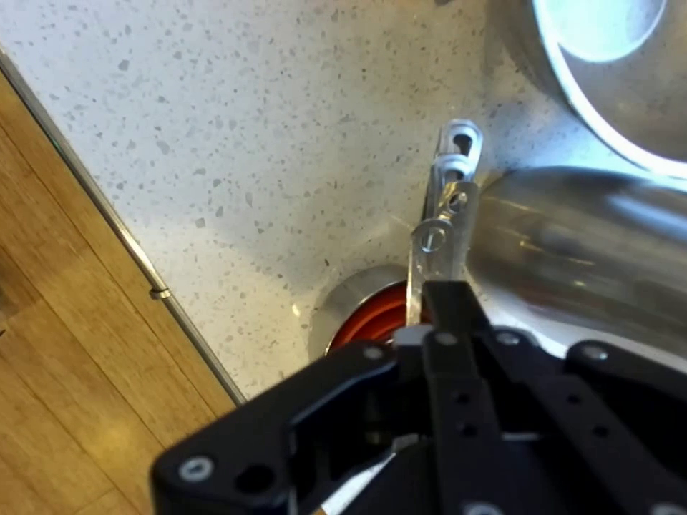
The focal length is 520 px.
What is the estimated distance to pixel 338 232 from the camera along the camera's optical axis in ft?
0.883

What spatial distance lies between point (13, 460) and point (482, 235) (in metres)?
1.341

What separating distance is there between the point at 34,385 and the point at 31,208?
1.305 ft

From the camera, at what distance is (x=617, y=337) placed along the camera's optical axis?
203mm

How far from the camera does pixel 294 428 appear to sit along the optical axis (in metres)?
0.095

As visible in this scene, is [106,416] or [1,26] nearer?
[1,26]

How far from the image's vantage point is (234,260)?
0.259 m

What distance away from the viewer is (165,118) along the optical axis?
0.771 ft

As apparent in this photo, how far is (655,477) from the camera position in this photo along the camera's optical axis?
75 mm

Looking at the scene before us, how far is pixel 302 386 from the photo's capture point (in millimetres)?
107

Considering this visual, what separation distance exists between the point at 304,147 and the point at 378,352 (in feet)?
0.517

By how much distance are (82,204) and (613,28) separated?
1.098 meters

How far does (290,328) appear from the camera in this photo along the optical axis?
0.275 m

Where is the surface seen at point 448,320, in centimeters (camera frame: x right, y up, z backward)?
(2.8, -1.7, -13.8)

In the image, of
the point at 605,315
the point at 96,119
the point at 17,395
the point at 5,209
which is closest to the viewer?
the point at 605,315

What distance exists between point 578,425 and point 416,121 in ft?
0.663

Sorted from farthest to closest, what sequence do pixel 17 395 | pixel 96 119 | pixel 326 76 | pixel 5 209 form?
pixel 17 395 → pixel 5 209 → pixel 326 76 → pixel 96 119

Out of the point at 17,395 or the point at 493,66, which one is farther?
the point at 17,395

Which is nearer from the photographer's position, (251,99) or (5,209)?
(251,99)

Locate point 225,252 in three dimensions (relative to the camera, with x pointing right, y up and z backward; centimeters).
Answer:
(-5.7, 0.3, -25.6)

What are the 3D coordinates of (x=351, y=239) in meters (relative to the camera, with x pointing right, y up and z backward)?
(0.004, 0.009, -0.272)

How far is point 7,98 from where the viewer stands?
1045 millimetres

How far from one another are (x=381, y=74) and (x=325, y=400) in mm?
195
